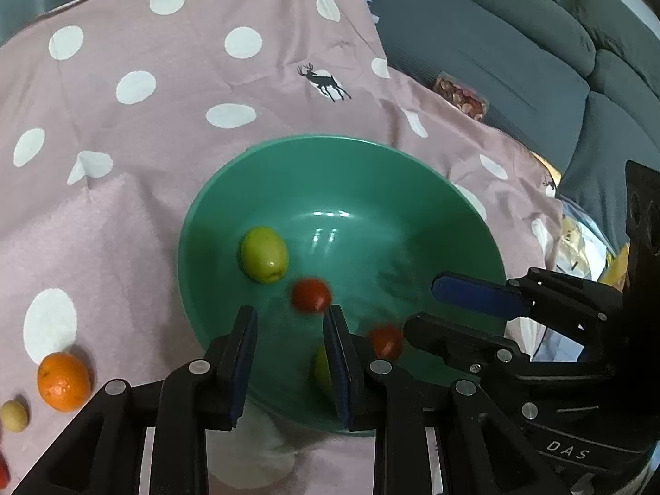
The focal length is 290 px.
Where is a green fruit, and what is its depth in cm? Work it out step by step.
Location: (265, 260)
Endpoints: (264, 226), (264, 283)
Apparent span = 283 - 226 = 57 px
Physical span ≈ 4.2 cm
Depth = focal length × physical span / apparent span = 290 × 4.2 / 57 = 21.4 cm
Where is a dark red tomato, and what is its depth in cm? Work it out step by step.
Location: (311, 294)
Endpoints: (291, 295), (331, 295)
Apparent span = 331 - 291 = 40 px
Physical span ≈ 2.8 cm
Depth = focal length × physical span / apparent span = 290 × 2.8 / 40 = 20.3 cm
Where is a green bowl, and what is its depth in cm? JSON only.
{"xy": [365, 218], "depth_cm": 25.3}
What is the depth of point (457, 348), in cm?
9.8
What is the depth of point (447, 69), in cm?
47.1
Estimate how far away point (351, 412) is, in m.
0.065
